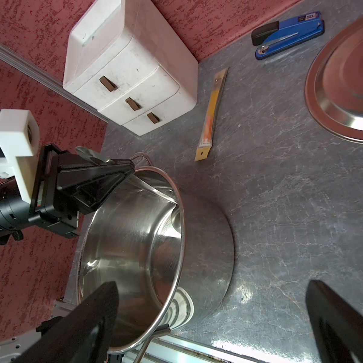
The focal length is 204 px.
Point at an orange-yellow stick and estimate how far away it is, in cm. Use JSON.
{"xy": [213, 112], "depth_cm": 53.7}
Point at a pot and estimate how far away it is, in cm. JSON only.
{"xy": [142, 235], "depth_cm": 49.4}
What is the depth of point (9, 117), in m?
0.17
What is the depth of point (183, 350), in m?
0.40
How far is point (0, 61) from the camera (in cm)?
68.6
